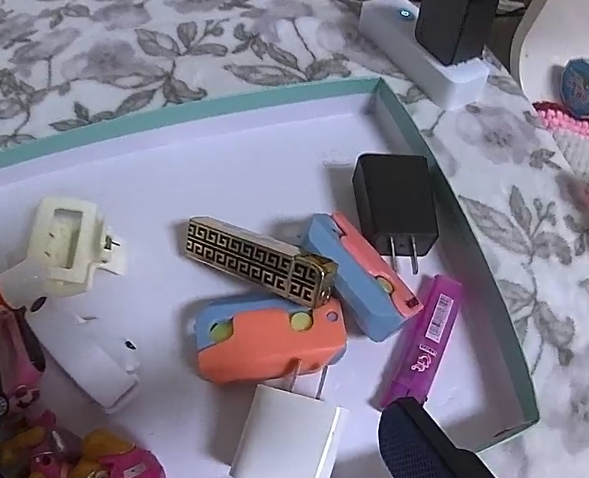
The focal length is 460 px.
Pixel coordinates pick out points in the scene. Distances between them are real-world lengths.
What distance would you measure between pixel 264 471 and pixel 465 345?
128 millimetres

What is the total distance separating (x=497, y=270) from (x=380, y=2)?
0.239 meters

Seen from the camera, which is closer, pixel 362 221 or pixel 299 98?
pixel 362 221

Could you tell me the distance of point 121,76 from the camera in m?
0.319

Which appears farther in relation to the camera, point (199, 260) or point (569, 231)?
point (569, 231)

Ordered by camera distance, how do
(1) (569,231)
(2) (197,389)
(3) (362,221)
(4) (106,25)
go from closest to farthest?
1. (2) (197,389)
2. (3) (362,221)
3. (1) (569,231)
4. (4) (106,25)

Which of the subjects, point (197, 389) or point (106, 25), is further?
point (106, 25)

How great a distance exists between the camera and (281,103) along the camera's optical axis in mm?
293

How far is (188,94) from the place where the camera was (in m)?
0.320

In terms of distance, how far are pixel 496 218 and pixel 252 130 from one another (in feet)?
0.557

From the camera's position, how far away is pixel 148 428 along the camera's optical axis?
19.9cm

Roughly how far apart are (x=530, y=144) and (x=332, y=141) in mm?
162

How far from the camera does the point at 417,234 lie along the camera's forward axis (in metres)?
0.237

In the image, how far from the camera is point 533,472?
20.2 cm

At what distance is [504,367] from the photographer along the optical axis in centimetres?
21.7

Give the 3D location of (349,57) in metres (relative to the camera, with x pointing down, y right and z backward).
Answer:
(-0.145, 0.050, -0.353)

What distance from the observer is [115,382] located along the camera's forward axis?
0.181 metres

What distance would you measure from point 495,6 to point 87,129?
292 mm

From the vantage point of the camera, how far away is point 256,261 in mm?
217

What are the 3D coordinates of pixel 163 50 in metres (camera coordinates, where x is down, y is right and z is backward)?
(-0.156, -0.101, -0.346)

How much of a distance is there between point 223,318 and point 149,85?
0.660 ft

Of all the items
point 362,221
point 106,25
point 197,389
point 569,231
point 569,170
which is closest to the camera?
point 197,389

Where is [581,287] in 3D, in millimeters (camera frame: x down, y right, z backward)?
(27, 192, -261)
